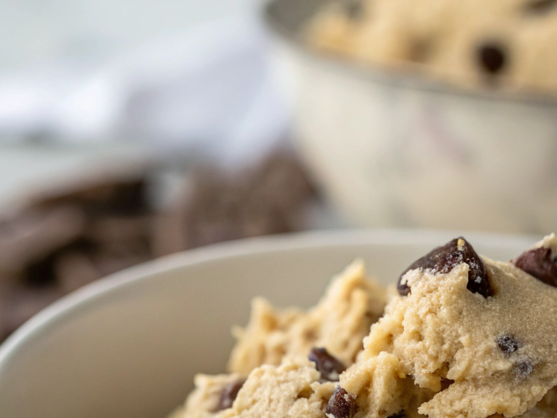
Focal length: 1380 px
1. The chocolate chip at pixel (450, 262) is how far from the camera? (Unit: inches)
8.6 inches
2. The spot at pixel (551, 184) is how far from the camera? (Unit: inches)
11.7 inches
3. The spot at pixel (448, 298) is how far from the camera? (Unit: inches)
8.5 inches
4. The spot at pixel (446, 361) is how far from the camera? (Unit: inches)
8.5 inches
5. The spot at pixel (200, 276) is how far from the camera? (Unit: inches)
10.5 inches
